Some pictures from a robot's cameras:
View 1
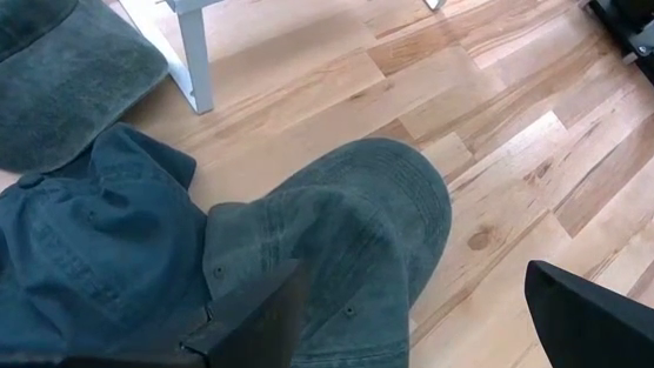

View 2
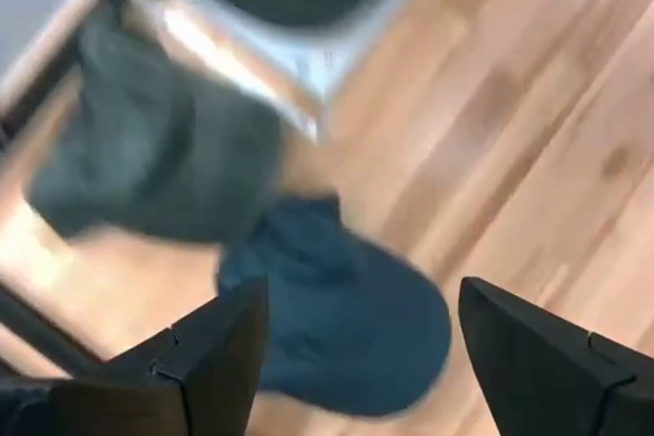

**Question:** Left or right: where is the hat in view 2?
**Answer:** Left

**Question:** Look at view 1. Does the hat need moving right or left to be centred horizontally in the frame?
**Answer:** Right

